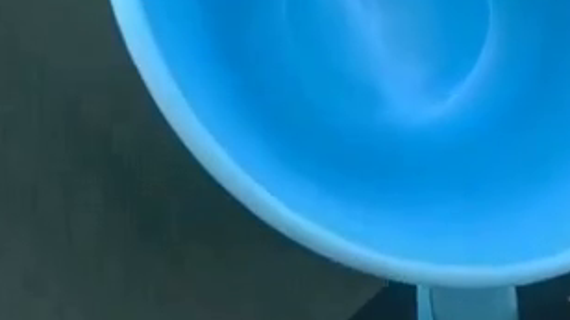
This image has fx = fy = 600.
Distance between the point at 128,254 and the point at 532,28 please
1) 25.5 cm 2) 122.1 cm 3) 11.7 cm 4) 55.8 cm
3) 11.7 cm
If I'm looking through this camera, how far away is the point at 124,76?
1) 10.8 cm 2) 16.4 cm
2) 16.4 cm
Which of the point at 532,28 or the point at 128,254 is the shorter distance from the camera?
1) the point at 532,28 2) the point at 128,254
1) the point at 532,28
What's nearer the camera in this picture, the point at 384,47 or the point at 69,230?
1) the point at 384,47 2) the point at 69,230
1) the point at 384,47
How far does the camera sit from the point at 556,106?
1) 9.7 cm 2) 5.2 cm
1) 9.7 cm
